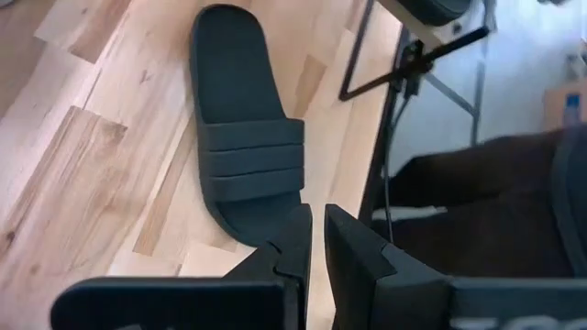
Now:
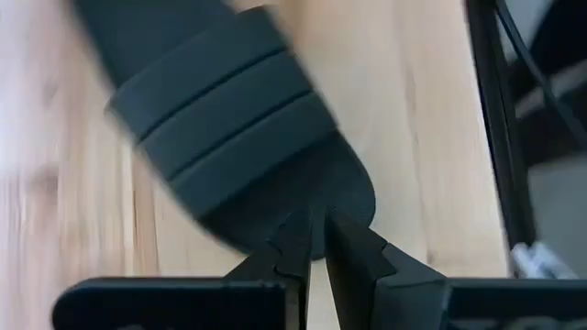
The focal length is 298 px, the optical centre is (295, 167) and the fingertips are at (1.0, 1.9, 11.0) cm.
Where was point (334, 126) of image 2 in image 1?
[301, 187]
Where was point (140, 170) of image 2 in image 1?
[180, 156]
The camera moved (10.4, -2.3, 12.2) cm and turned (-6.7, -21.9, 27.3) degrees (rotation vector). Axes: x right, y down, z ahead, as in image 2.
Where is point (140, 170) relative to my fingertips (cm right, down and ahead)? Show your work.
Same point in image 1: (180, 156)
Lens distortion: small
Without the rotation = (180, 156) rotated by (6.7, 21.9, -27.3) degrees = (294, 149)
Disparity in x = 294 − 140 = 154 px
Pixels from centre = 294 − 295 = -1 px
Depth = (focal length × move right − pixels from centre × move ahead) ÷ disparity = (298 × 10.4 − (-1) × 12.2) ÷ 154 = (3099.2 − (-12.2)) ÷ 154 = 3111.4 ÷ 154 = 20.2 cm
Right of the camera = (x − centre x) × depth ÷ focal length = (140 − 295) × 20.2 ÷ 298 = -10.5 cm
Down from the camera = (y − centre y) × depth ÷ focal length = (170 − 167) × 20.2 ÷ 298 = 0.2 cm
From the fingertips = (right, down, depth) − fingertips = (-10.5, 0.2, 20.2) − (1.0, 1.9, 11.0) = (-11.5, -1.7, 9.2) cm
Between the fingers? no
